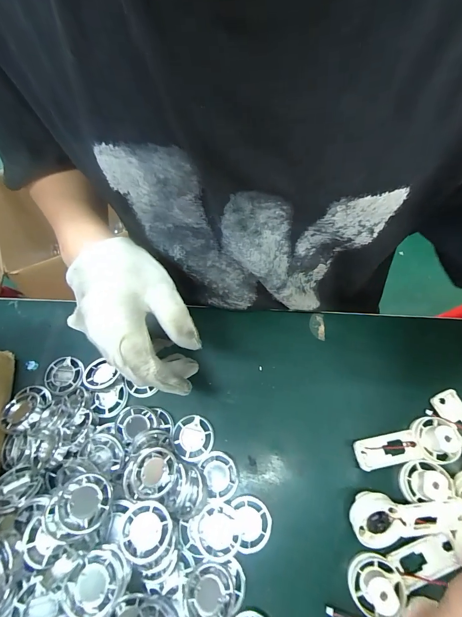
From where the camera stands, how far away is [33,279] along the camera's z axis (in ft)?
2.794

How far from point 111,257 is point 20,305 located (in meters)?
0.202

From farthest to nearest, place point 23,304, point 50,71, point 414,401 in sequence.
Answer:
point 23,304, point 414,401, point 50,71

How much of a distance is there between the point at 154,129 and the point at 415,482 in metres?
0.341

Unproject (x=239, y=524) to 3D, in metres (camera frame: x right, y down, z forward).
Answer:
(0.008, 0.180, 0.251)

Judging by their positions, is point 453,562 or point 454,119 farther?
point 453,562

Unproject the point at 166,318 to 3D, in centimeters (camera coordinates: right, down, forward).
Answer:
(-5.2, 0.8, 24.0)

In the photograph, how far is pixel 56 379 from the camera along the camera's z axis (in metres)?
0.318

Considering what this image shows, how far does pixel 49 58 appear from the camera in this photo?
18.0 cm

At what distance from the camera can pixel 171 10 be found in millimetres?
139

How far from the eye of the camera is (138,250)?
249 millimetres

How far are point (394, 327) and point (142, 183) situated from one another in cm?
29.7

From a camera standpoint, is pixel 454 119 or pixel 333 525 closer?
pixel 454 119

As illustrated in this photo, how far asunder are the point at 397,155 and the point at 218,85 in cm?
11.8

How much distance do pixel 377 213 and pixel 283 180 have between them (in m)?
0.082

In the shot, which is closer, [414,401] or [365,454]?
[365,454]

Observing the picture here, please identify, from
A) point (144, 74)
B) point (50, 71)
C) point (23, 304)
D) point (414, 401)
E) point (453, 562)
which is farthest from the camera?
point (23, 304)

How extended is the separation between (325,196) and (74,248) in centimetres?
20.8

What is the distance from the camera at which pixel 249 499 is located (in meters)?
0.261

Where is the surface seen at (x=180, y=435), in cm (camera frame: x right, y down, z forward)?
(-4.8, 12.0, 28.4)

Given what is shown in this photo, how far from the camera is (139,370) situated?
22.0cm

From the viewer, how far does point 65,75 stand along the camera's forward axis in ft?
0.597

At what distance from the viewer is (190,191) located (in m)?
0.218
